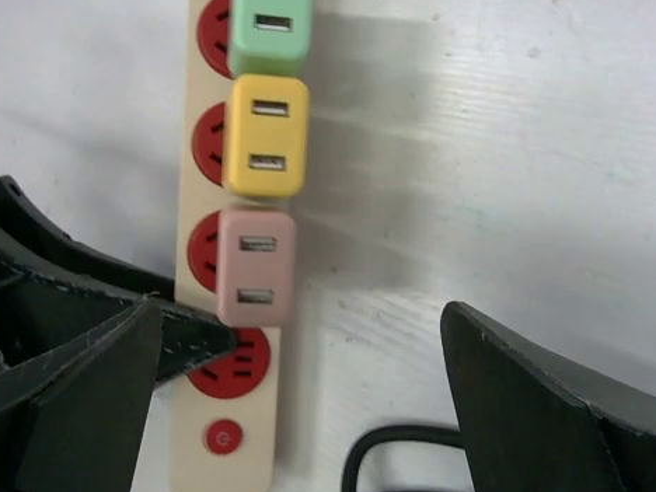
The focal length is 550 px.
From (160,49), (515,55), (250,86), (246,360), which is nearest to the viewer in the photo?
(250,86)

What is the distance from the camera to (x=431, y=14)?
221 millimetres

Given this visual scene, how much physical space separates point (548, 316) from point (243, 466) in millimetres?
142

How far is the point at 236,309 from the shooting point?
187mm

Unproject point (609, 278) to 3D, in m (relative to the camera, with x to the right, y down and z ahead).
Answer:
(0.096, 0.011, 0.191)

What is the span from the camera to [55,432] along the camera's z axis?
0.085 meters

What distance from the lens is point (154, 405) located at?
1.034 ft

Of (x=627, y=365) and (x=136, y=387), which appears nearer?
(x=136, y=387)

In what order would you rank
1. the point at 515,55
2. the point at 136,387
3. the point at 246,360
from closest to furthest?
the point at 136,387, the point at 515,55, the point at 246,360

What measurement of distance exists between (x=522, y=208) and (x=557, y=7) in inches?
2.81

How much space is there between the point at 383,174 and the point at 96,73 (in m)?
0.210

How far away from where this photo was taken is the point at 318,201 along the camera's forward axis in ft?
0.826

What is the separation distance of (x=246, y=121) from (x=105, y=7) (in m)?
0.212

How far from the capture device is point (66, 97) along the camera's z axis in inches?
13.86

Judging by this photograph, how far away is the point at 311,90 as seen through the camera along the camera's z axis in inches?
9.93

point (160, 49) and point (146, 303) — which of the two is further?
point (160, 49)

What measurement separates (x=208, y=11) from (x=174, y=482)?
19.8 centimetres

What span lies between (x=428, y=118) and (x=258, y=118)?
0.253ft

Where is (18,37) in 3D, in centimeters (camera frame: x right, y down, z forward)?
(-22.0, -14.9, 38.2)

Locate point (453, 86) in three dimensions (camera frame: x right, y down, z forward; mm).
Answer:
(49, -62, 217)

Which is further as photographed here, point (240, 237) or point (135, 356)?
point (240, 237)

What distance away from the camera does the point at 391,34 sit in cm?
23.1

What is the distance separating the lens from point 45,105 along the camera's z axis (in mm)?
365
